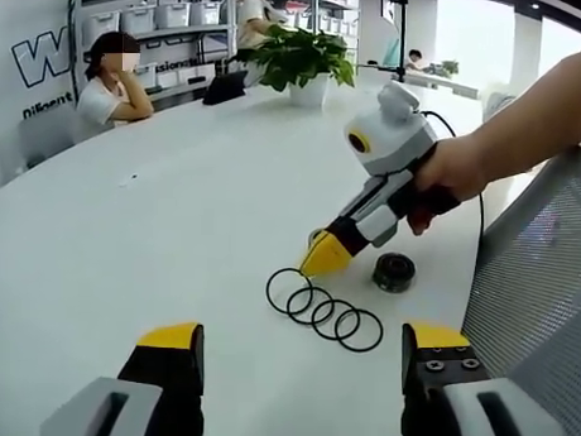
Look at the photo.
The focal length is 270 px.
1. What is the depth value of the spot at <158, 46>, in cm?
209.4 centimetres
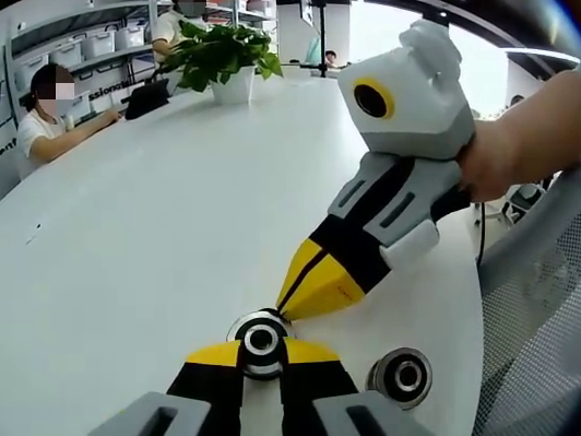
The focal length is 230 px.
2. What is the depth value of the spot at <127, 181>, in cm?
29.7 centimetres
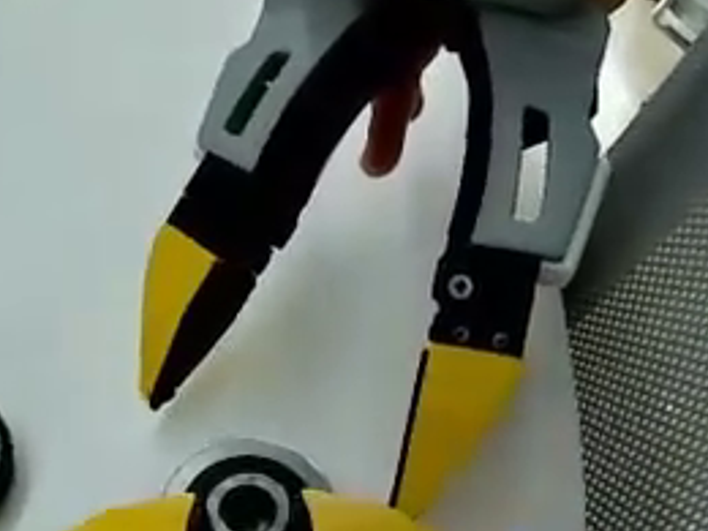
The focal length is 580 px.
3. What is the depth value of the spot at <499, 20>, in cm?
12.6 centimetres
